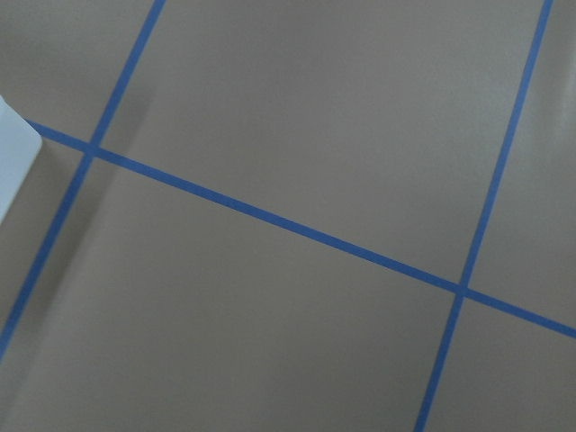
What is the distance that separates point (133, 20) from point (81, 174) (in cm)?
16.4

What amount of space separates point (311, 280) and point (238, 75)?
0.222 metres

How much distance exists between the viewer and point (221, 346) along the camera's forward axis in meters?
0.401

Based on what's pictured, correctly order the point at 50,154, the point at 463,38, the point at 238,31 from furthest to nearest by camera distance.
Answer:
the point at 463,38
the point at 238,31
the point at 50,154

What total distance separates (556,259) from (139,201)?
0.446 meters

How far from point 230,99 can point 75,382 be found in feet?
1.003

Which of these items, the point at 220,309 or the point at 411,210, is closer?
the point at 220,309

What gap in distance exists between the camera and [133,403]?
385 millimetres

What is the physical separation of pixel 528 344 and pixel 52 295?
1.578 feet

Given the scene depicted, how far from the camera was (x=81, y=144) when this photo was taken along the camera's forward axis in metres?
0.401

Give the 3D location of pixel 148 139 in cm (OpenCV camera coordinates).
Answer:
(-13.8, -7.8, 41.1)

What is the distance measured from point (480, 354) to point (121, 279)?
14.55 inches

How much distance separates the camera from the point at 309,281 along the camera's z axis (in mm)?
419

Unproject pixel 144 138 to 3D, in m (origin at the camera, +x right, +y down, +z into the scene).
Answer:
(-0.141, -0.079, 0.410)

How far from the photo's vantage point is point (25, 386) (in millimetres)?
373

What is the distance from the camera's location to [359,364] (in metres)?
0.417

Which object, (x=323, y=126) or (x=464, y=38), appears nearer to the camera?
(x=323, y=126)

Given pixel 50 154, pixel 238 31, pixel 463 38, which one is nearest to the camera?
pixel 50 154

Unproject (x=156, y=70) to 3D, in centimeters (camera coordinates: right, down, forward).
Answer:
(-13.2, -14.8, 41.8)

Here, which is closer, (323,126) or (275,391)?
(275,391)

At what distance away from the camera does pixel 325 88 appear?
17.38 inches

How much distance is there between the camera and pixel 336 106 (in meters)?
0.441

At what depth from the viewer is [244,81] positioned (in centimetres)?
43.0
